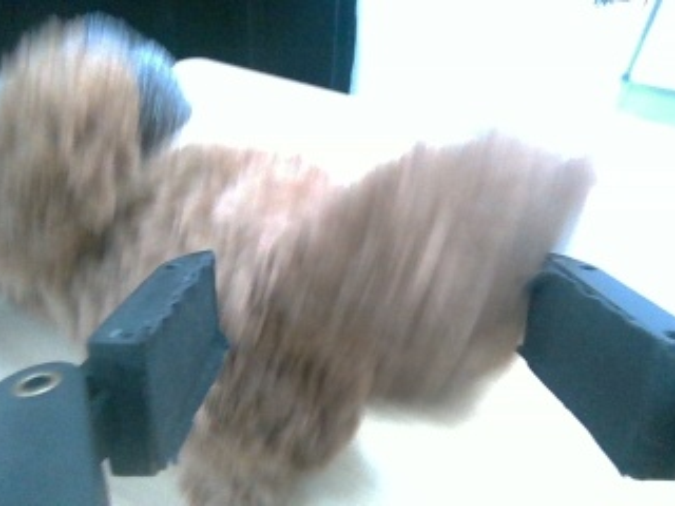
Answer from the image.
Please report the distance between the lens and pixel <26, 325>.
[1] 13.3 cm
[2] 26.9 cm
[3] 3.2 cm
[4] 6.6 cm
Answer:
[2]
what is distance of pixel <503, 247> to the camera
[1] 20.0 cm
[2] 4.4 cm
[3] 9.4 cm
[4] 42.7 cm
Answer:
[3]
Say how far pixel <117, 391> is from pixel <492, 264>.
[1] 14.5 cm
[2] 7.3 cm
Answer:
[2]
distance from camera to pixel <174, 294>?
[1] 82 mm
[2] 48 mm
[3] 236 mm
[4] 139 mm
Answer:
[1]
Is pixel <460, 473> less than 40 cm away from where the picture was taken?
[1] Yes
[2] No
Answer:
[1]
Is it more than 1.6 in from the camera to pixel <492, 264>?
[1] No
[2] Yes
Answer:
[2]
